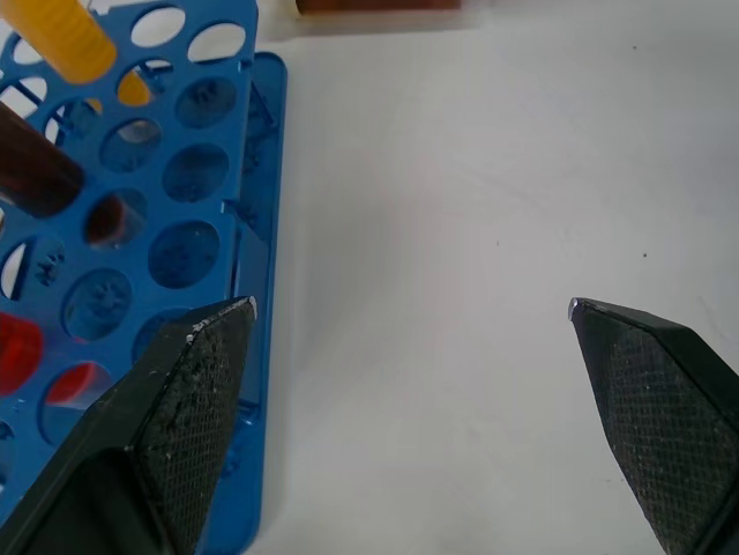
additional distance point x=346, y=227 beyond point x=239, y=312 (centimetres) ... 13
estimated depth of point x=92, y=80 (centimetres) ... 21
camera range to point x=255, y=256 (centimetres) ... 20
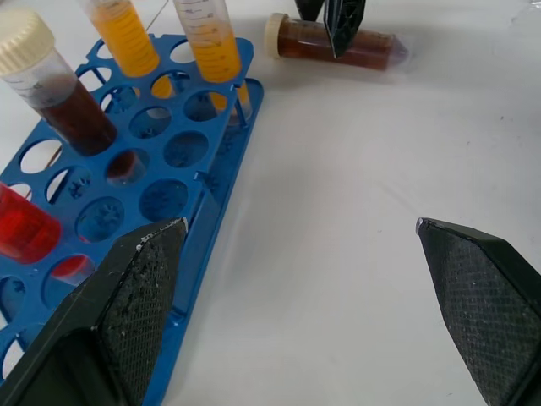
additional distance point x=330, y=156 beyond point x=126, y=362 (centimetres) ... 18
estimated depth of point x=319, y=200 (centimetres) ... 23
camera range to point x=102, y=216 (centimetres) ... 19
